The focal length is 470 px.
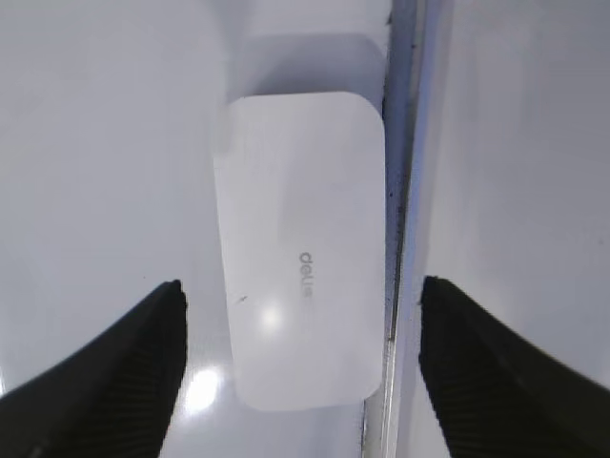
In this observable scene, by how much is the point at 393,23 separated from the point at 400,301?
0.12 meters

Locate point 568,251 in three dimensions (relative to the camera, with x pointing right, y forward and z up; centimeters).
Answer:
(12.4, 22.5, -1.9)

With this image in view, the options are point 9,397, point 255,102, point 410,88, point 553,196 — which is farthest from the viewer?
point 553,196

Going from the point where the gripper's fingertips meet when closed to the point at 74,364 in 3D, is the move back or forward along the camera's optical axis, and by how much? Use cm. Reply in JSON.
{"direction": "back", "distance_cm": 4.0}

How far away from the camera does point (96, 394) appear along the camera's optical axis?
7.2 centimetres

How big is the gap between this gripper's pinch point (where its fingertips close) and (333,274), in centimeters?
5.5

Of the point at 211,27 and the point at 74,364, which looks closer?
the point at 74,364

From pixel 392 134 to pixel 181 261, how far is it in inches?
4.13

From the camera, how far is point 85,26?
171mm

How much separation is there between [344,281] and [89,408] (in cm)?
11.6

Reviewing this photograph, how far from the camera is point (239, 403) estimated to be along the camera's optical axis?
231mm

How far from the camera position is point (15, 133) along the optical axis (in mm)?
182

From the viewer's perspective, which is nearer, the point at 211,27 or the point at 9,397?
the point at 9,397

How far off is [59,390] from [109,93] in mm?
134

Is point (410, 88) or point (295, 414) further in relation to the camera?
point (295, 414)

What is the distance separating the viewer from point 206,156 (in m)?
0.19

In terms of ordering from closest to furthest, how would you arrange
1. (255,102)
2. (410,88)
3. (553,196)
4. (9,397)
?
(9,397) → (255,102) → (410,88) → (553,196)

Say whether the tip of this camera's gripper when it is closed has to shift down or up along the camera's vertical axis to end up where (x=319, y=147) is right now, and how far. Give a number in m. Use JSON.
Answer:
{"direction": "up", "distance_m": 0.047}

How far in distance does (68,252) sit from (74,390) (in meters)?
0.14

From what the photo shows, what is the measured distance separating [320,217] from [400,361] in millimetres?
111

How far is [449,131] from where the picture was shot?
0.20m

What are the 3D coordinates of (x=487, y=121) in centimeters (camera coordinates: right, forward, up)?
(7.7, 20.1, 3.8)

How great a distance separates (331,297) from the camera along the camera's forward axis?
17.8cm

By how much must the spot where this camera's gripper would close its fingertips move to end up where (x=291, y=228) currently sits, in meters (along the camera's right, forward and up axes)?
(-0.005, 0.047, 0.019)

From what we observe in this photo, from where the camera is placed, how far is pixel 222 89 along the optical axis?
18.2cm

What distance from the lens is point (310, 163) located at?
0.16 meters

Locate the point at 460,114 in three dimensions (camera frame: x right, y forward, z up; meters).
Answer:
(0.065, 0.200, 0.041)
